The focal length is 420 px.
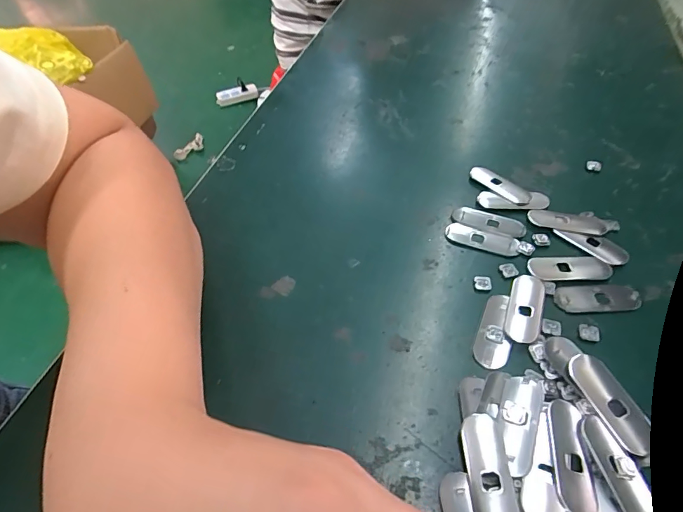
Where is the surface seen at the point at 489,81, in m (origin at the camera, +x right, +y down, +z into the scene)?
(0.150, -0.176, 0.419)

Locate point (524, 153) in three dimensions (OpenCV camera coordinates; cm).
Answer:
(15.3, -8.5, 34.7)

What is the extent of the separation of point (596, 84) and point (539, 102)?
0.216ft

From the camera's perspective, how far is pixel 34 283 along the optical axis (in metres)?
1.187

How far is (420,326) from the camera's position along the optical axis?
0.802 ft

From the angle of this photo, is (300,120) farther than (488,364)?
Yes

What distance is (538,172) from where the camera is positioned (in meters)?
0.328

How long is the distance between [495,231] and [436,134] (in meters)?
0.121

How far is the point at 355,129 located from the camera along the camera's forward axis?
37.7 centimetres

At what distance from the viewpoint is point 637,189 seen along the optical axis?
0.316 m

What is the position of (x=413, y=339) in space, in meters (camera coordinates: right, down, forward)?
(0.042, 0.048, 0.240)

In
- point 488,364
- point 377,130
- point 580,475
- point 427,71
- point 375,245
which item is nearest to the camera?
point 580,475

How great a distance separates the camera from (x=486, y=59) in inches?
17.57

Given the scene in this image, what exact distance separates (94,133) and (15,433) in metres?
0.181

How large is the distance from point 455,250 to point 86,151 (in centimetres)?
23.2

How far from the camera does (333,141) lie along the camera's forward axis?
367mm

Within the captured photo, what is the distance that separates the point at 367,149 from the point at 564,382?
9.21 inches

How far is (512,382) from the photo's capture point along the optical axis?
21.9 centimetres

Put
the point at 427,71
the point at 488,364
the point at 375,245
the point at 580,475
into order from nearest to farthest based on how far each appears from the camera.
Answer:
the point at 580,475
the point at 488,364
the point at 375,245
the point at 427,71

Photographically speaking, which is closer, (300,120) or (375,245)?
(375,245)

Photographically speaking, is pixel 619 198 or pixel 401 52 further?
pixel 401 52

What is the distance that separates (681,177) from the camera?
322 millimetres

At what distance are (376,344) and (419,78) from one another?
314 millimetres
